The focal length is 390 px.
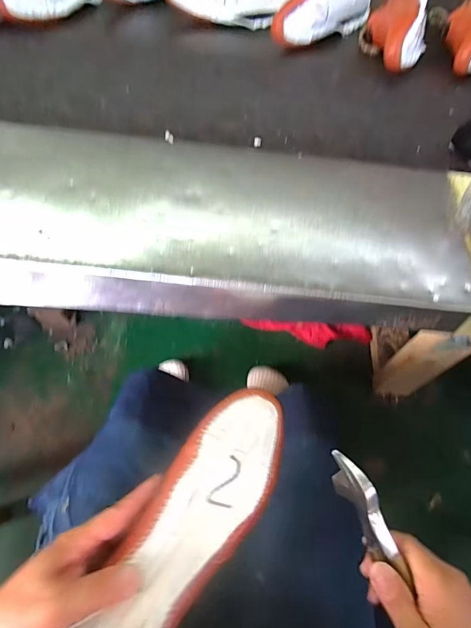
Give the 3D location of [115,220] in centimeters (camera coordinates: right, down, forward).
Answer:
(-14.1, -11.1, 45.9)

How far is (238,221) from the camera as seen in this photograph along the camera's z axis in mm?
475

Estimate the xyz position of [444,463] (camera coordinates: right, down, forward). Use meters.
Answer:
(0.552, 0.391, 1.021)

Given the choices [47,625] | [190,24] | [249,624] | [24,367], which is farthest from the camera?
[24,367]

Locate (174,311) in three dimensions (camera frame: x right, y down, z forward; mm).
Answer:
(-70, -3, 449)

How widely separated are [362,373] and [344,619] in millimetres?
727

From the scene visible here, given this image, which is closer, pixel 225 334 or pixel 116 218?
pixel 116 218

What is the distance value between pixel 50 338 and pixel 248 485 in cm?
94.1

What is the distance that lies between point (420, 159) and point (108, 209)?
1.544 ft

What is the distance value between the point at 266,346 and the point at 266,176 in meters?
0.701

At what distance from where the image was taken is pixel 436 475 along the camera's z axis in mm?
1001

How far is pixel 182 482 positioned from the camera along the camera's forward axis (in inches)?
13.59

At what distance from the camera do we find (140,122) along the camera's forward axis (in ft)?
1.985

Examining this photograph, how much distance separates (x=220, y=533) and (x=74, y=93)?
67.5 centimetres

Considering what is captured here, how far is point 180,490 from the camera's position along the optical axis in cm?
34.3

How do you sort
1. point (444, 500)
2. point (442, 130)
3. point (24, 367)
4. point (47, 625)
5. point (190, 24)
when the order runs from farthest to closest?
point (24, 367) > point (444, 500) > point (190, 24) > point (442, 130) > point (47, 625)

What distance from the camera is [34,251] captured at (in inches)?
17.51

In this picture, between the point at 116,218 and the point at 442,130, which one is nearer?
the point at 116,218

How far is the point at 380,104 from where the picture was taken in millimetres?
659

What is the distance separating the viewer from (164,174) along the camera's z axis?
1.622 feet

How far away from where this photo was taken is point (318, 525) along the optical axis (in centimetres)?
46.1

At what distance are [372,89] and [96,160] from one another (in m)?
0.506
